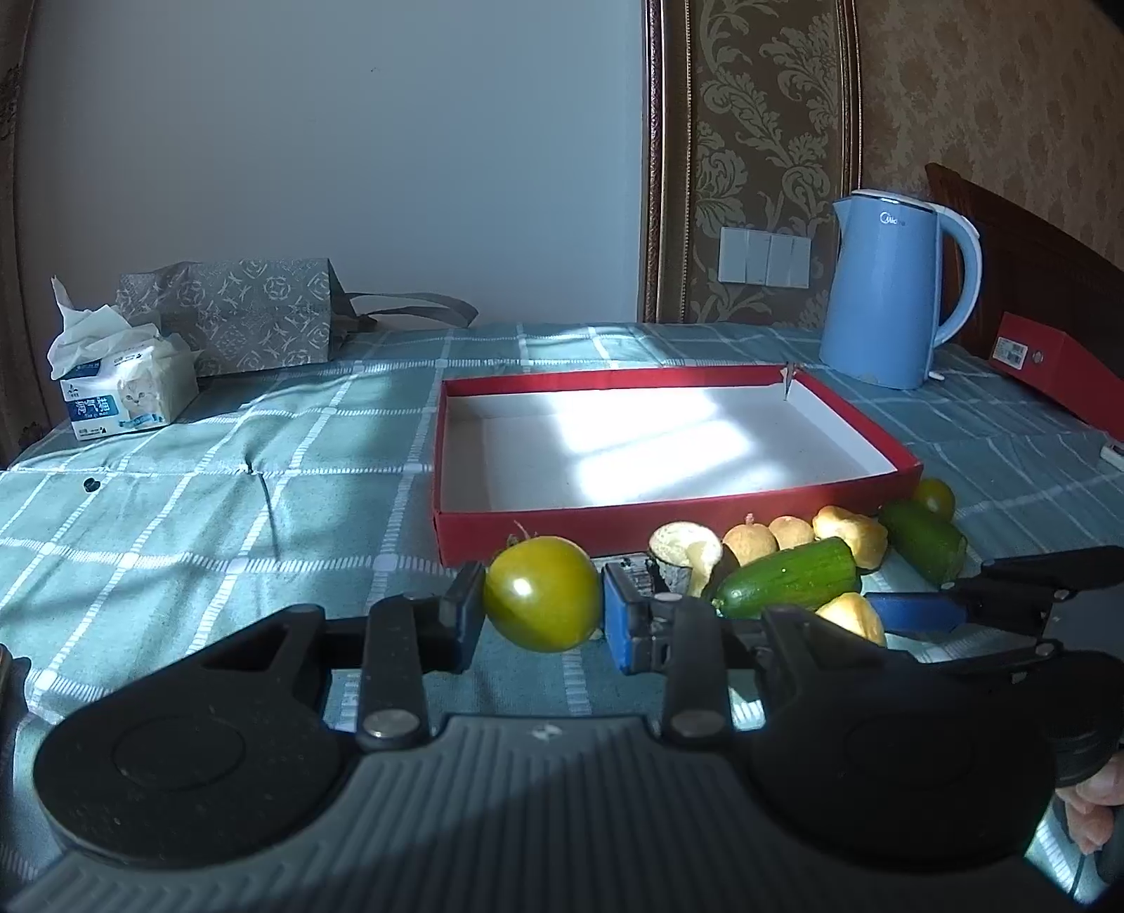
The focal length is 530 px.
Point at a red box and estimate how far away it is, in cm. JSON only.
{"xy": [591, 458], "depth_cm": 36.1}
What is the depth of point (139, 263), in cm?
70.0
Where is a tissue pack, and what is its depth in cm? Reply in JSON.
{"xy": [138, 388], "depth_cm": 38.1}
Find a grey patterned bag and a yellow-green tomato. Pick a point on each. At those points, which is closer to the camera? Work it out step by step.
Grey patterned bag: at (251, 315), depth ≈ 50.8 cm
Yellow-green tomato: at (544, 584), depth ≈ 12.8 cm
Compare the depths: 12.8 < 50.8
Closer to the camera: yellow-green tomato
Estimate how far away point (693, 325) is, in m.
0.737
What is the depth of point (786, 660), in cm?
7.3
